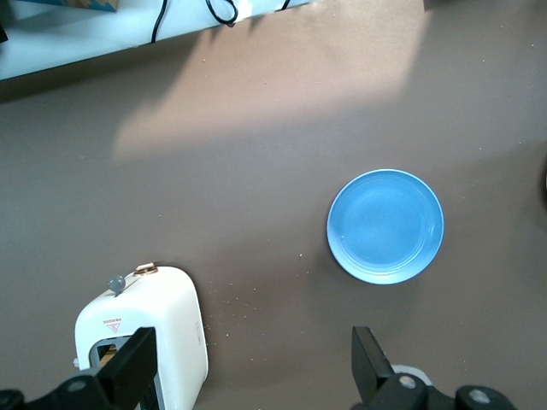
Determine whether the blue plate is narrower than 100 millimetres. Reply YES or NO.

NO

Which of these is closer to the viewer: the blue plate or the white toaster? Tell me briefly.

The white toaster is the nearer one.

